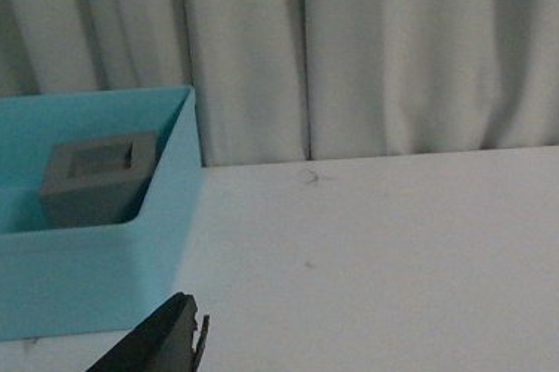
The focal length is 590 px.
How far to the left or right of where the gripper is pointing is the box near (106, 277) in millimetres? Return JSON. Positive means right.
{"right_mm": -190}

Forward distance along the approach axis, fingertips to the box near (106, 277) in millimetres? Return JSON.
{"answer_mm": 244}

